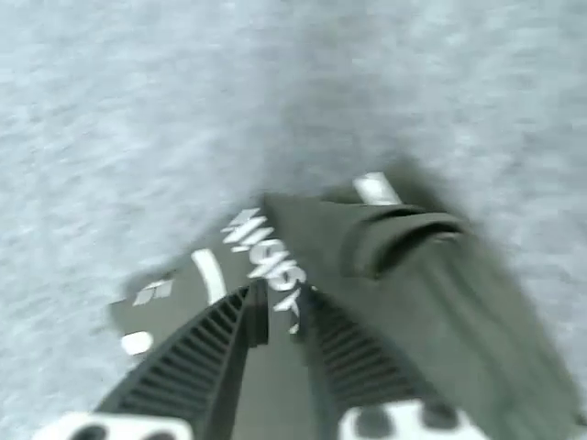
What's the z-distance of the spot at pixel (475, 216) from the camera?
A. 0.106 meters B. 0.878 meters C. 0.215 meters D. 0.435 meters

C.

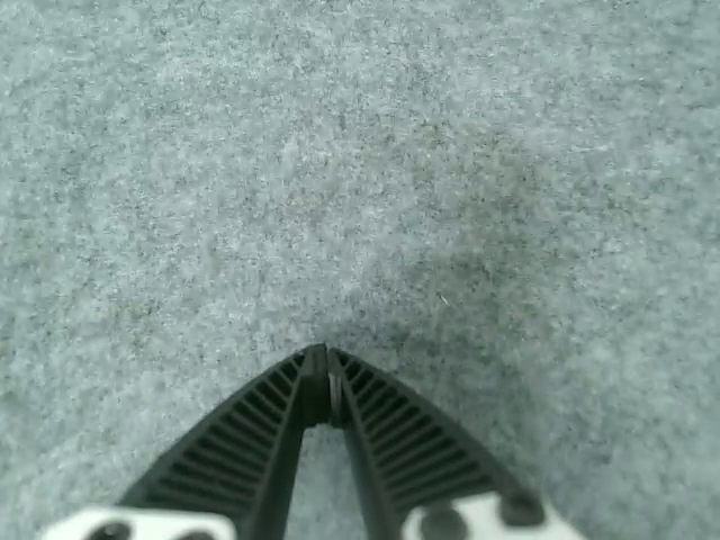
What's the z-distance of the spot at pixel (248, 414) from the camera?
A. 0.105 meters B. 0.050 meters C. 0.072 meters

A.

